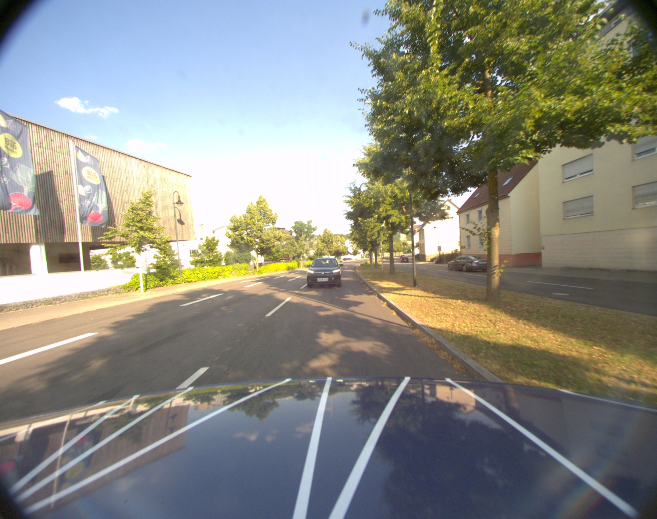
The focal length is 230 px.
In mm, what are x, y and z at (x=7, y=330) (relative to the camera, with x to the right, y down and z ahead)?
(-8911, 1880, 6385)

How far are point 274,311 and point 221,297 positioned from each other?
190 inches

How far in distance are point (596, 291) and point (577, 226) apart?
32.8 ft

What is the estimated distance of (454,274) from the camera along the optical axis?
63.6 ft

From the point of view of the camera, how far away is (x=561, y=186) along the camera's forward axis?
16.7 meters

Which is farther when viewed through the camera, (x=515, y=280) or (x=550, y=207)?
(x=550, y=207)

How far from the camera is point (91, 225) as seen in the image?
12.4 m

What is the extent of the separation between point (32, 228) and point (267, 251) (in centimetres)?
1886

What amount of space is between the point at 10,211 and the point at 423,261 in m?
51.3

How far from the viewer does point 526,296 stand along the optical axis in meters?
8.73

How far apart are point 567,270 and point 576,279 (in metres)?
4.92

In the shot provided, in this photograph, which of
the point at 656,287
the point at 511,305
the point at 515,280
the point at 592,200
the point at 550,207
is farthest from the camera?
the point at 550,207

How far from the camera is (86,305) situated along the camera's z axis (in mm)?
9981

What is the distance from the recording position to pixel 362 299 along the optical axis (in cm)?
917

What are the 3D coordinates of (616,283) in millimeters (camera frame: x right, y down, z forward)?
(13783, 1021, 11101)

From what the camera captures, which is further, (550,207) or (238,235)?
(238,235)

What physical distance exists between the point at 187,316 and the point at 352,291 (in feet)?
23.2

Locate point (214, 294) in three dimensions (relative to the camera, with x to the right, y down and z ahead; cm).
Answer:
(-603, 170, 1207)

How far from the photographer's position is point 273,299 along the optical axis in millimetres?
9939

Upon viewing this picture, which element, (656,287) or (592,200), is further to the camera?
(592,200)

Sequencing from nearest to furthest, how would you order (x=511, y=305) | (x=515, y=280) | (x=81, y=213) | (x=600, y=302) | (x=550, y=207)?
(x=511, y=305)
(x=600, y=302)
(x=81, y=213)
(x=515, y=280)
(x=550, y=207)

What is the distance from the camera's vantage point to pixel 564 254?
1671 cm

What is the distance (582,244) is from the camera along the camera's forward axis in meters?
15.5
